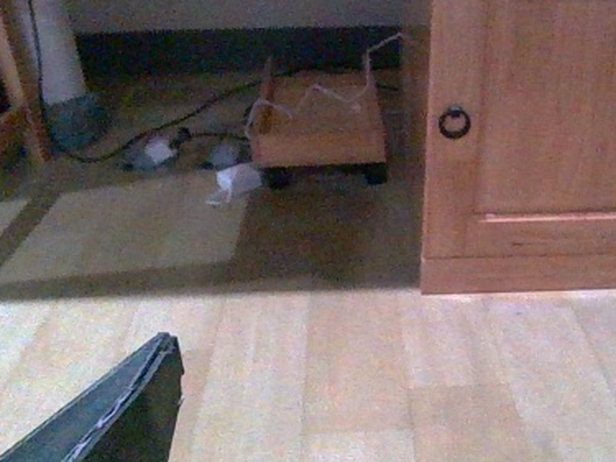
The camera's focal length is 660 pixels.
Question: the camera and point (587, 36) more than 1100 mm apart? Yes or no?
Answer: No

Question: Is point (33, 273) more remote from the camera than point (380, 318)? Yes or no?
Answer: Yes

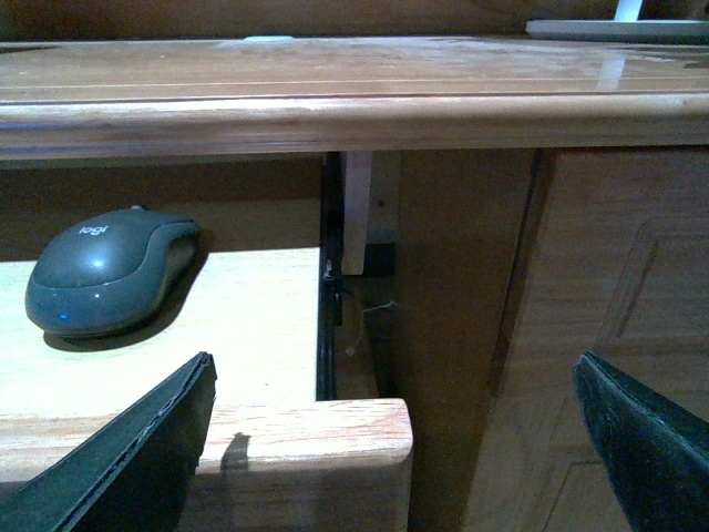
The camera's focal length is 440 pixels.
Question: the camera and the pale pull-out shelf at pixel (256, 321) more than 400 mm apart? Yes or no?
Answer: No

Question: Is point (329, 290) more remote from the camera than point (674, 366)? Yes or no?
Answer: No

